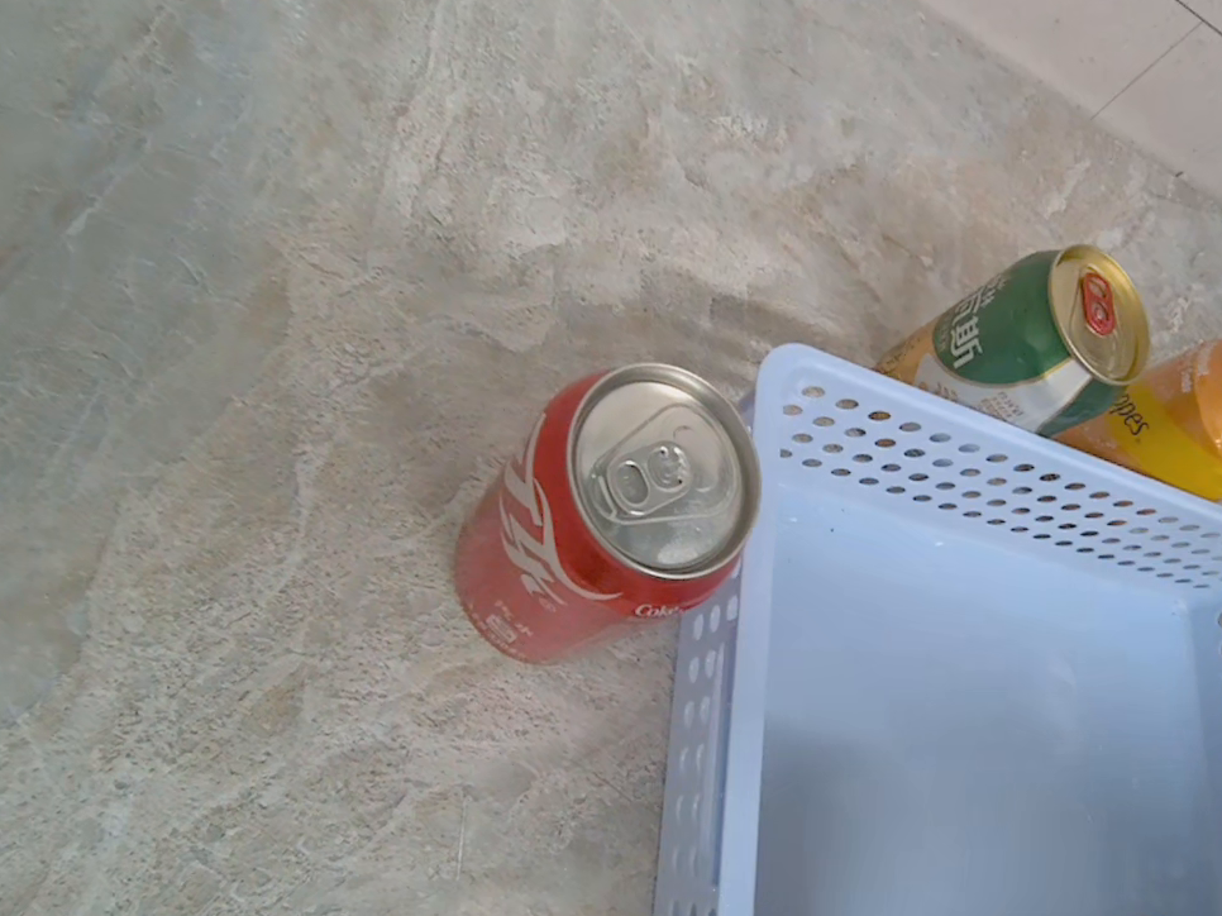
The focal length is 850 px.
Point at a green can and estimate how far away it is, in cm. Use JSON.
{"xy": [1036, 349], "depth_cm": 31.2}
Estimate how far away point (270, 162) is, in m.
0.299
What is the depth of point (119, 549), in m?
0.247
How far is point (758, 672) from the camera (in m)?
0.243
